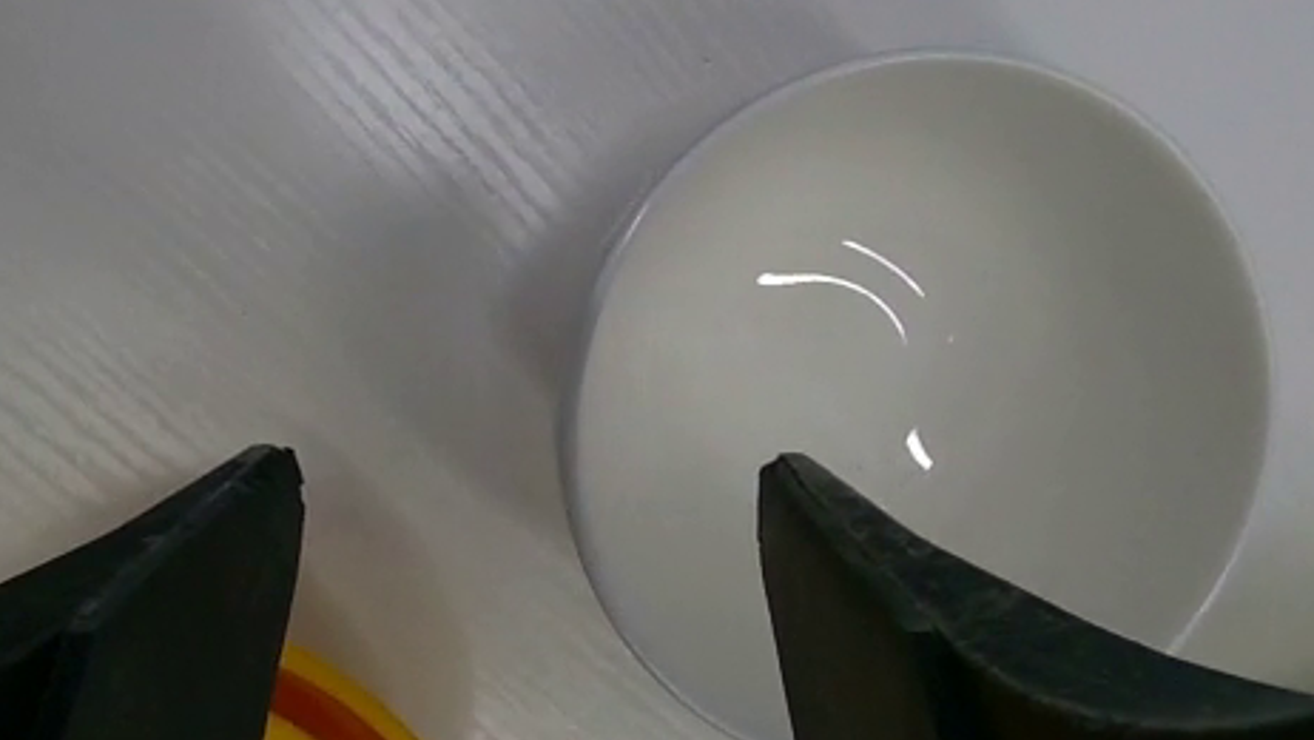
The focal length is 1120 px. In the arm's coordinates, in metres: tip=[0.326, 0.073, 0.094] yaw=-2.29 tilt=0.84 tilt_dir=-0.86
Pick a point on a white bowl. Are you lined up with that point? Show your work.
White bowl: pixel (937, 274)
Spot straight below the gripper: (488, 412)
Gap right in the image ≈ 0.096 m
Gap up in the image ≈ 0.027 m
Image right, in the arm's axes = (cos(yaw), sin(yaw)) = (cos(-2.29), sin(-2.29)) = (-0.659, -0.752)
Image up, in the arm's axes = (-sin(yaw), cos(yaw)) = (0.752, -0.659)
Move = gap right × image right + gap up × image up = 0.096 × (-0.659, -0.752) + 0.027 × (0.752, -0.659) = (-0.043, -0.090) m
New position = tip + move = (0.326, 0.073) + (-0.043, -0.090) = (0.283, -0.017) m
Distance to move = √((-0.043)² + (-0.090)²) = 0.100 m
Lined up (within 0.02 m)? 0.100 ≥ 0.02, so no
